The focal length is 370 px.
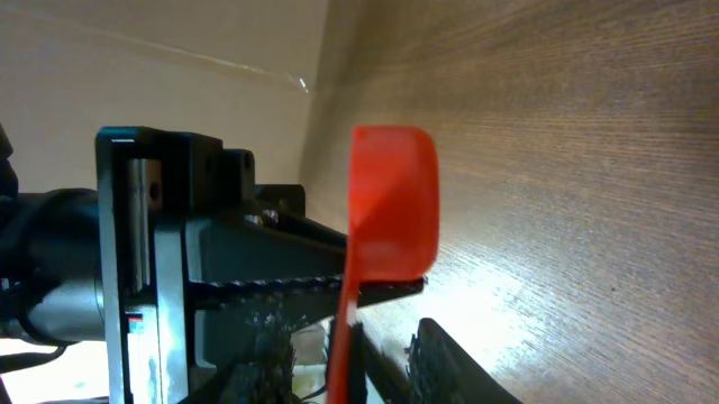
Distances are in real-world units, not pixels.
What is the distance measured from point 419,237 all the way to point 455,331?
212 mm

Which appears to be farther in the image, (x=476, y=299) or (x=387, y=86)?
(x=387, y=86)

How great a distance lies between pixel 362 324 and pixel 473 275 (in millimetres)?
207

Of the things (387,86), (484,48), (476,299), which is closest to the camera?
(476,299)

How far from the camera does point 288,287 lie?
4.68 inches

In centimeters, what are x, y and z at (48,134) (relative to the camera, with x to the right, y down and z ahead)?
(-53.9, -11.8, 63.2)

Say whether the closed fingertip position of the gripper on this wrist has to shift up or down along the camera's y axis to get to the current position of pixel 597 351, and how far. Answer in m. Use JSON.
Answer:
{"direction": "down", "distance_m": 0.046}

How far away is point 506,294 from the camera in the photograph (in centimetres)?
25.2

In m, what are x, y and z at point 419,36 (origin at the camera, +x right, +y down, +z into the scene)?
(0.070, -0.182, 0.400)

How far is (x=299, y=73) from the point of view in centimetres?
75.6

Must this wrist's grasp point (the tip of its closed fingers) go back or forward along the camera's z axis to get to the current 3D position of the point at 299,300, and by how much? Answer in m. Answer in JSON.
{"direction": "forward", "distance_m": 0.022}

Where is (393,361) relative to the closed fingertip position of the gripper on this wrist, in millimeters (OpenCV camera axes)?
(39, 131, 280)

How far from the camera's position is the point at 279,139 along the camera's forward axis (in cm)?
77.0

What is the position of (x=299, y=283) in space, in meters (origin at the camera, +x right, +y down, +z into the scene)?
(-0.019, 0.027, 0.121)

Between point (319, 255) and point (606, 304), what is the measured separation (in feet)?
0.55

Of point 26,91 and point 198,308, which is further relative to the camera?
point 26,91

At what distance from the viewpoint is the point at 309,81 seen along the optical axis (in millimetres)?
766

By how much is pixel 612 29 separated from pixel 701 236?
0.12 metres

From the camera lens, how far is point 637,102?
188 millimetres

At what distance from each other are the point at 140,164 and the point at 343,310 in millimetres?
76

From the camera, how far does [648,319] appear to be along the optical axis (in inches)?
6.81

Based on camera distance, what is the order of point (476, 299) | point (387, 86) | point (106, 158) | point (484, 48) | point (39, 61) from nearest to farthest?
point (106, 158), point (476, 299), point (484, 48), point (387, 86), point (39, 61)

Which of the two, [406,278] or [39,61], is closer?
[406,278]

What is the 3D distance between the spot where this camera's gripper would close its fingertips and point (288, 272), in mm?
32

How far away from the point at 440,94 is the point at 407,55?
0.319 feet

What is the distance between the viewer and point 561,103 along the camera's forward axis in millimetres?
229

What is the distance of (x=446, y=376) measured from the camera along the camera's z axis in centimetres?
6.6
